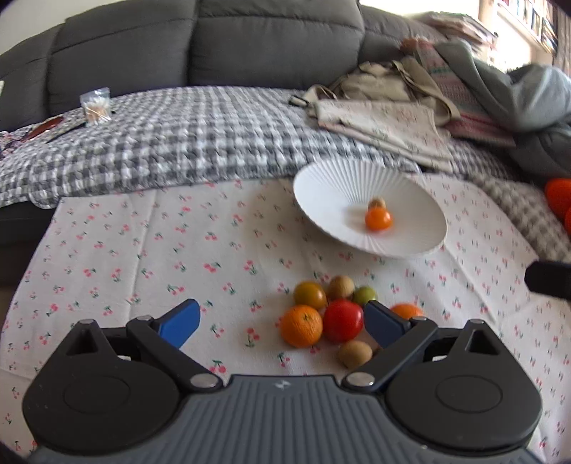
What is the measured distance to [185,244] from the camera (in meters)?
0.304

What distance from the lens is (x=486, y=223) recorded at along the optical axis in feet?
1.219

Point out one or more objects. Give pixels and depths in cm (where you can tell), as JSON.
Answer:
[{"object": "white ribbed bowl", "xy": [357, 186], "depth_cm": 39.5}, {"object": "small tan fruit", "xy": [377, 203], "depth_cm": 34.8}, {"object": "yellow-green tomato", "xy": [309, 294], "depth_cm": 24.1}, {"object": "clear packet", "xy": [95, 105]}, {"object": "red tomato", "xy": [343, 320], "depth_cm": 21.9}, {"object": "green fruit", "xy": [365, 294]}]

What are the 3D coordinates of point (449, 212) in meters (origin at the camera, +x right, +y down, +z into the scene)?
(0.294, -0.050, 0.398)

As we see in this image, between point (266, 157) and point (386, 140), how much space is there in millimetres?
244

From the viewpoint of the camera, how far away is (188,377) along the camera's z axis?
0.200ft

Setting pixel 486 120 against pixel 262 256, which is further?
pixel 486 120

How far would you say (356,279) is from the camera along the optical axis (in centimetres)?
28.5

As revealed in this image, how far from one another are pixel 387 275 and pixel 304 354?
141 millimetres

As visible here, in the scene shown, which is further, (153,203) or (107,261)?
(153,203)

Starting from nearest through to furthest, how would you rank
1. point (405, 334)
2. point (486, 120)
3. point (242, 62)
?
point (405, 334) → point (486, 120) → point (242, 62)

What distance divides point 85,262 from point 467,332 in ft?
1.200

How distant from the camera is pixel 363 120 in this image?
511 millimetres

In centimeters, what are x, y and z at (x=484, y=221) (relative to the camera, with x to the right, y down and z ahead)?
(36.2, -3.3, 37.4)

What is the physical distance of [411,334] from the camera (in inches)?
3.16

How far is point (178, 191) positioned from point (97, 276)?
0.180 meters

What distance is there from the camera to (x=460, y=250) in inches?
13.13

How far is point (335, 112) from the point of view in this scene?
0.525m
